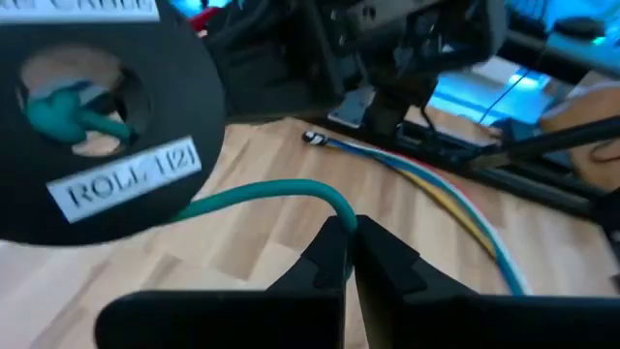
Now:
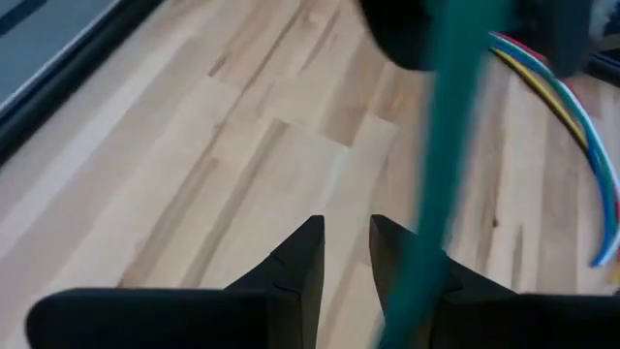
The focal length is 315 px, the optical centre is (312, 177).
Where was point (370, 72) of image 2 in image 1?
[276, 198]
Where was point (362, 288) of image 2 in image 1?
out of view
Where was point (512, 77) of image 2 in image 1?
[418, 193]
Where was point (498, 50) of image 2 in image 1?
[402, 170]
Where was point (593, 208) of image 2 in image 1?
hidden
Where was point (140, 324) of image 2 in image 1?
on the gripper
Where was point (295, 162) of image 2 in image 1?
hidden
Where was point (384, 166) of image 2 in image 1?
hidden
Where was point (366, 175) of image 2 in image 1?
hidden
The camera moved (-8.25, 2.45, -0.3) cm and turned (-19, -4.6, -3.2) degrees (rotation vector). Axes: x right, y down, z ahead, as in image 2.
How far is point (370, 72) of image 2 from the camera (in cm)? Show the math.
In image 1: (276, 198)
Lens distortion: small
Without the rotation = (276, 198) rotated by (19, 4.6, 3.2) degrees = (303, 90)
Disparity in x = 303 - 370 = -67 px
Pixels from centre = 303 - 312 = -9 px
Depth = (focal length * move right - pixels from centre * move ahead) / disparity = (315 * (-8.25) - (-9) * (-0.3)) / (-67) = (-2598.75 - 2.7) / (-67) = -2601.45 / (-67) = 38.8 cm
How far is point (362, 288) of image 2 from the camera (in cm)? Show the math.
In image 1: out of view, so can't triangulate
Estimated depth ~ 27.9 cm
